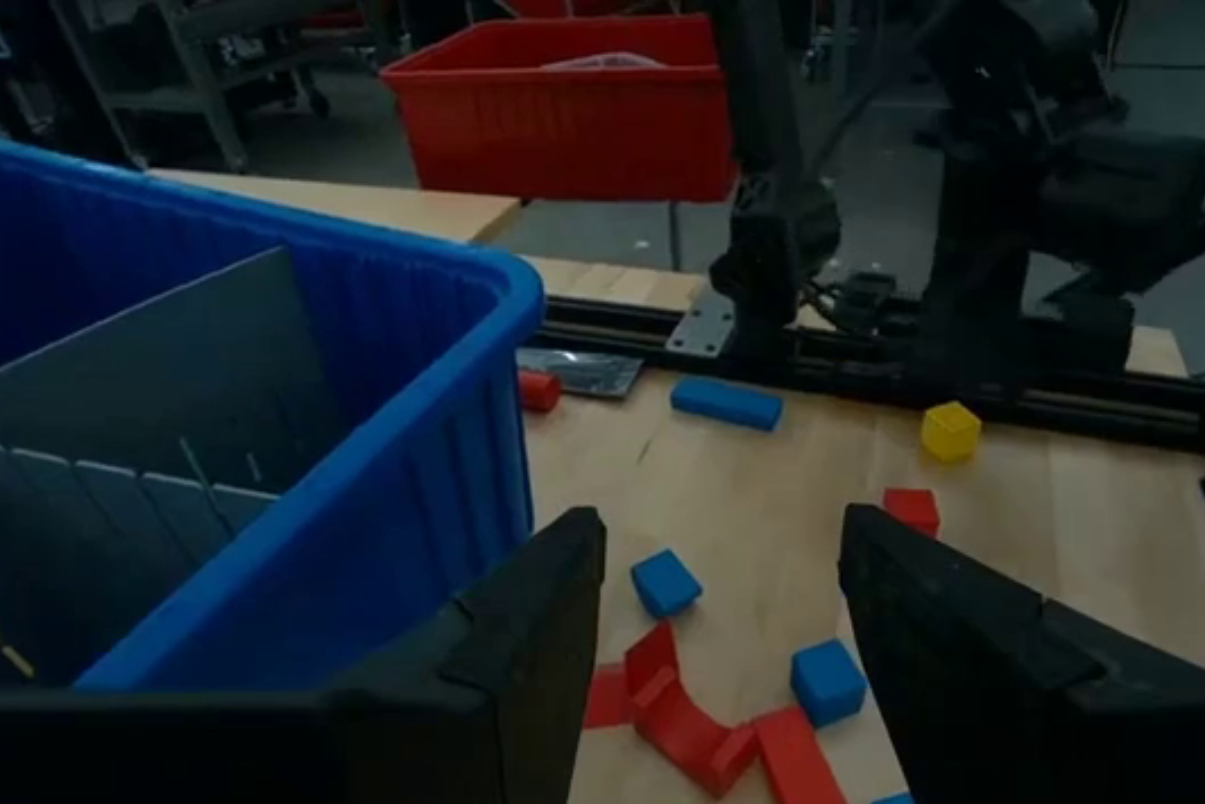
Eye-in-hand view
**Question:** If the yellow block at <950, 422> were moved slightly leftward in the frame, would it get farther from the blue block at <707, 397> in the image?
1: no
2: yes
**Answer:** 1

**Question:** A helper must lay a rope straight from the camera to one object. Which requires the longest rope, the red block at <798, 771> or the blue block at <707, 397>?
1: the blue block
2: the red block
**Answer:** 1

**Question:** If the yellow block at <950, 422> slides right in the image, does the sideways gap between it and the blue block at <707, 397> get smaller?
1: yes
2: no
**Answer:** 2

